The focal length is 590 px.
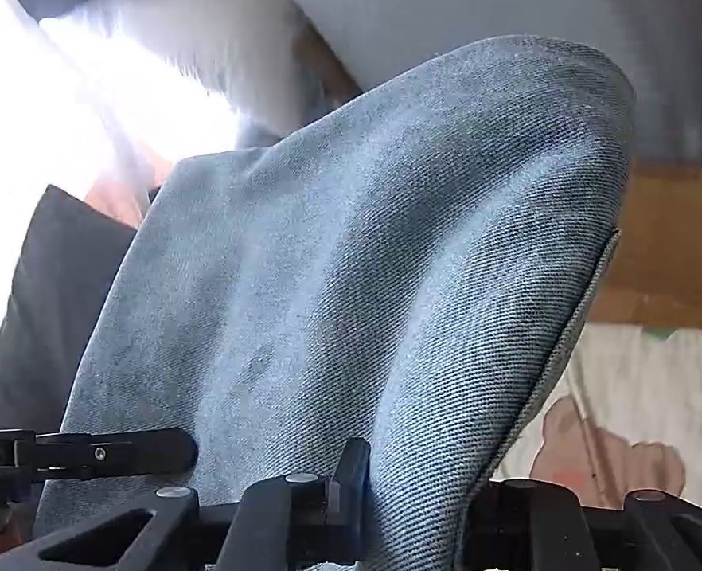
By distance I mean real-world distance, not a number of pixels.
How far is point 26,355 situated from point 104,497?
758mm

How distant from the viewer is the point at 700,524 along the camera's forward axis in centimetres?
7.0

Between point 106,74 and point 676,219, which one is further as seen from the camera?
point 106,74

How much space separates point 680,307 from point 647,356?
77mm

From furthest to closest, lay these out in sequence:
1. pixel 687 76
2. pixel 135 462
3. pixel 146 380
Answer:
pixel 687 76, pixel 146 380, pixel 135 462

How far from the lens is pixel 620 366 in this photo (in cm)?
66.6

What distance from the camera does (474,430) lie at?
10.0 cm

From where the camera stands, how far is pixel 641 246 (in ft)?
2.08

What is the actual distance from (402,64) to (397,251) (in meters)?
0.62

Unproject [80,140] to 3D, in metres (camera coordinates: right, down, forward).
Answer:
(-0.439, -0.235, 0.877)

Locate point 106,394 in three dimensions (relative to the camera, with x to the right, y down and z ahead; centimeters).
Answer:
(-8.9, 3.8, 20.0)

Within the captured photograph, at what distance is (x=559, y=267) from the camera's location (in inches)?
4.13

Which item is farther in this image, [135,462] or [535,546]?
[135,462]

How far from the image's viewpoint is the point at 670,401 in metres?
0.60

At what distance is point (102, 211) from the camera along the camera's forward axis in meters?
0.91

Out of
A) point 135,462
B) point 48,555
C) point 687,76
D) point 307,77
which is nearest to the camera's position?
point 48,555

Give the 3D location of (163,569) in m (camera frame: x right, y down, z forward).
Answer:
(-0.026, 0.037, 0.071)

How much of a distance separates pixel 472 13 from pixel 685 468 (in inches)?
20.95

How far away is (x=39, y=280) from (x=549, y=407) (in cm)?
74.1

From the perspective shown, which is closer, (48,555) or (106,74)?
(48,555)

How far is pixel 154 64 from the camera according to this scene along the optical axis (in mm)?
806

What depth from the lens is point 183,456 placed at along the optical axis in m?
0.17

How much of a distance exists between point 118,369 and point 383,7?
56.0cm
